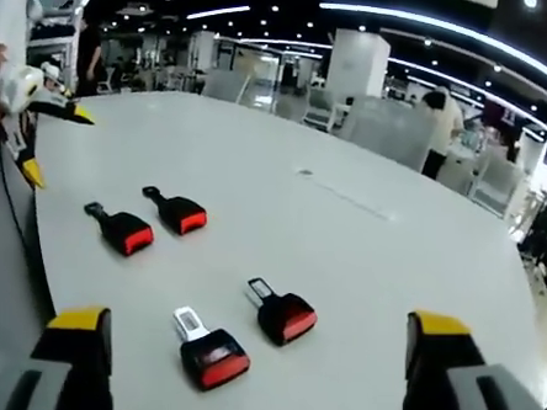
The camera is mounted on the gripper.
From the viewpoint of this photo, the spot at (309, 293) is 312 millimetres away.
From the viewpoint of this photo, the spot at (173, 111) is 1089 millimetres away.
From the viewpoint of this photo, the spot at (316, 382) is 206 millimetres away.
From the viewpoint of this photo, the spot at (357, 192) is 641 millimetres away.
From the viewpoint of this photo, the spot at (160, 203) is 380 millimetres away.
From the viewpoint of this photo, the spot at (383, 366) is 229 millimetres away.
